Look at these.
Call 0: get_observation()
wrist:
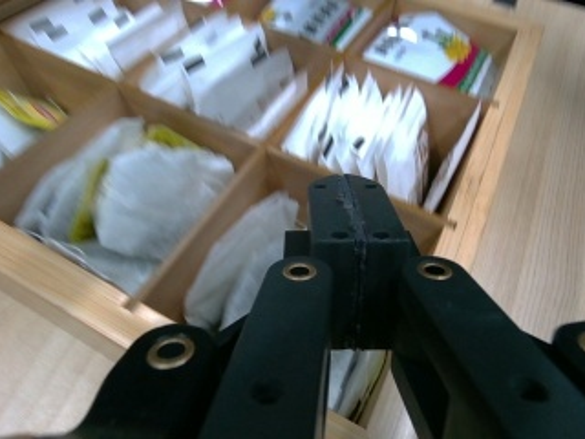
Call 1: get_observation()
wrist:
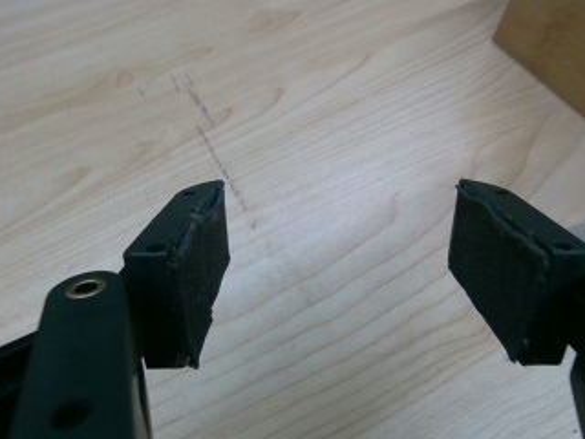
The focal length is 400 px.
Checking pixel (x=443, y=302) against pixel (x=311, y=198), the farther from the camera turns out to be pixel (x=311, y=198).
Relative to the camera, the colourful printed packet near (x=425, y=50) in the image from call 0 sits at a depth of 7.7 in.
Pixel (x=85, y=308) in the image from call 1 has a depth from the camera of 2.7 in.
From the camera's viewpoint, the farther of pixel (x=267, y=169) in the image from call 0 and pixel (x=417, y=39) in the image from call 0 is pixel (x=417, y=39) in the image from call 0.
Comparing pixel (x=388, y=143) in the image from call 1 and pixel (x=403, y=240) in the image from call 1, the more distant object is pixel (x=388, y=143) in the image from call 1.
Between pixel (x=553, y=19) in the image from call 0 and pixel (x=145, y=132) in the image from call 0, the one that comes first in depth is pixel (x=145, y=132) in the image from call 0.
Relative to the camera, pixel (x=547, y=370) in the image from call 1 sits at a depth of 6.1 in.
